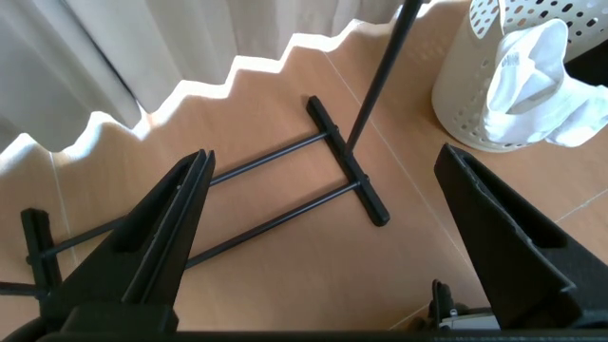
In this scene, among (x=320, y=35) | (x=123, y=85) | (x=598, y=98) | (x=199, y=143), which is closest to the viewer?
(x=598, y=98)

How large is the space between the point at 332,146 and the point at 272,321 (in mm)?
464

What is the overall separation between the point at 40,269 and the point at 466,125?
1.08m

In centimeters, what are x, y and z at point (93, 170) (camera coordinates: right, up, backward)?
(-54.4, 0.1, -80.9)

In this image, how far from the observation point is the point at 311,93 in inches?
37.04

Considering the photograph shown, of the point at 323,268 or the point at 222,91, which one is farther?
the point at 222,91

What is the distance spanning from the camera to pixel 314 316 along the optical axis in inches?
27.75

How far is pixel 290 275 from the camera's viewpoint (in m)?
0.74

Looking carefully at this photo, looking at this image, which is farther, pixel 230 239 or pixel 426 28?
pixel 426 28

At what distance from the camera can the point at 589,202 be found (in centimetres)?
84.7

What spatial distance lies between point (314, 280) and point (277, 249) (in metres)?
0.12

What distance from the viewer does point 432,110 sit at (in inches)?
36.92

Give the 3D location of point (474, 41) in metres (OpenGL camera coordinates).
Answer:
(0.377, 0.281, -0.667)

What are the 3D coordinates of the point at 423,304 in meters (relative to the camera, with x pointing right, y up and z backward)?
(0.288, -0.314, -0.723)

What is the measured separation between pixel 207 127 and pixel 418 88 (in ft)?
2.14

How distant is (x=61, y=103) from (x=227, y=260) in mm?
542

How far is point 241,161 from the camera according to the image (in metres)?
0.84

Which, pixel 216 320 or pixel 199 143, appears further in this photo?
pixel 199 143

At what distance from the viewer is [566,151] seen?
907 mm

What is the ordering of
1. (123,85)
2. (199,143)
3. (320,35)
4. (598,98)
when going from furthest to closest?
(320,35) → (199,143) → (123,85) → (598,98)

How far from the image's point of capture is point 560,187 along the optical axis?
33.92 inches

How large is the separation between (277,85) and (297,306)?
61.9 cm

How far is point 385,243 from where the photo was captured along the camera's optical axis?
774mm
